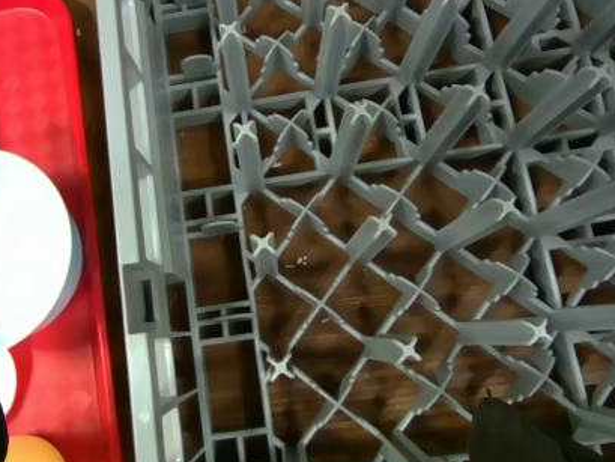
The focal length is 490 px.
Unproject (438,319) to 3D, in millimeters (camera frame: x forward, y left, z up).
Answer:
(291, -73, -51)

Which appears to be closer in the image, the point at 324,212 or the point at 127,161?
the point at 127,161

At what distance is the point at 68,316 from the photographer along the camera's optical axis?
11.21 inches

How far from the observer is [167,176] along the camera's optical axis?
271mm

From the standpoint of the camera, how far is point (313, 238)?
29.9cm

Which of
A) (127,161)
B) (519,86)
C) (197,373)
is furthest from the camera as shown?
(519,86)

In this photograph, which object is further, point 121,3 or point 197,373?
point 197,373

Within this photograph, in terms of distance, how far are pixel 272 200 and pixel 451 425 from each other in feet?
0.532

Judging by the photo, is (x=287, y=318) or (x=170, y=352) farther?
(x=287, y=318)

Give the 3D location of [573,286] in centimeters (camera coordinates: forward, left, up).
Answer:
(29.8, -14.9, -3.2)

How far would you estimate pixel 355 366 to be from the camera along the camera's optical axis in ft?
0.912

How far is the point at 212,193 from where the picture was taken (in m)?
0.292

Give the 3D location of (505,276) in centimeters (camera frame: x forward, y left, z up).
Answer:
(27.9, -10.5, -2.4)

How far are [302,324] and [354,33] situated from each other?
175 mm

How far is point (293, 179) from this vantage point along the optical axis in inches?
11.70

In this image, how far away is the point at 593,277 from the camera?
0.947ft

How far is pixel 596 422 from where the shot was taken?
269 mm

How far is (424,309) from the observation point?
0.293m

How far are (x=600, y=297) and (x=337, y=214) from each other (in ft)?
0.502

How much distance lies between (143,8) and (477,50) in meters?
0.201

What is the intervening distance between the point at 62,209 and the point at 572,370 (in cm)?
29.0

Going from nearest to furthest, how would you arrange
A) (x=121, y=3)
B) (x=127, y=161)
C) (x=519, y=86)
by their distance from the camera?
1. (x=127, y=161)
2. (x=121, y=3)
3. (x=519, y=86)

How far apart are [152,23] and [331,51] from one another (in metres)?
0.123
